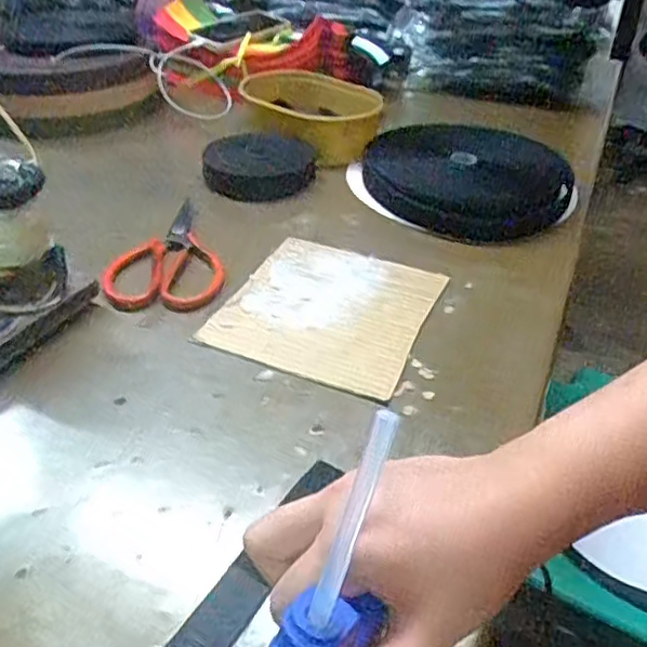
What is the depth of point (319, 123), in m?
0.783
